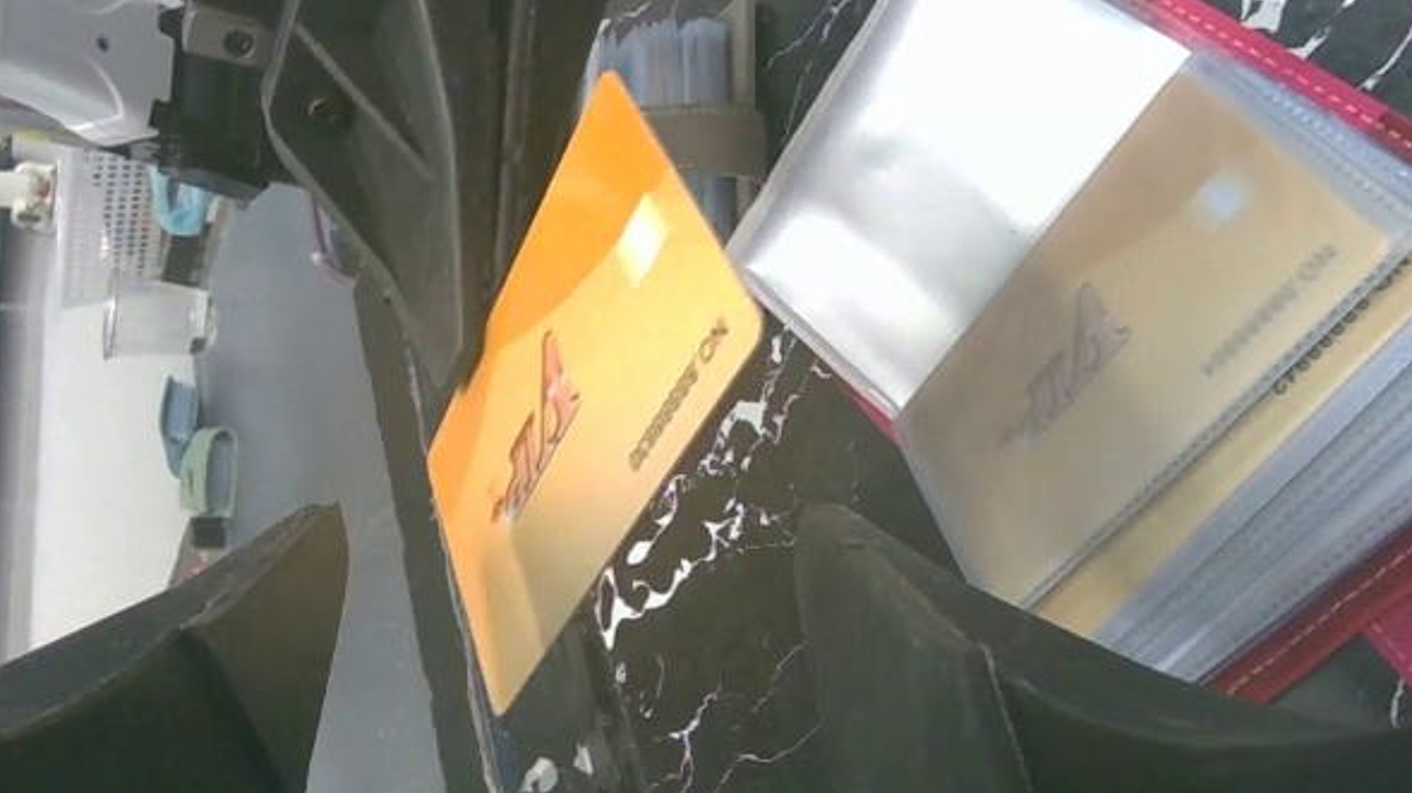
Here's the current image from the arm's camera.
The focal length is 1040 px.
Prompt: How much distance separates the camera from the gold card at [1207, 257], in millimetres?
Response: 165 mm

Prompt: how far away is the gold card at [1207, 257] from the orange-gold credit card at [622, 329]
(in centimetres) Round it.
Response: 10 cm

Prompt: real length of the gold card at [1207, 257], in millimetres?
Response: 86 mm

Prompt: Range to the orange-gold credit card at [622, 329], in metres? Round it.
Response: 0.13 m

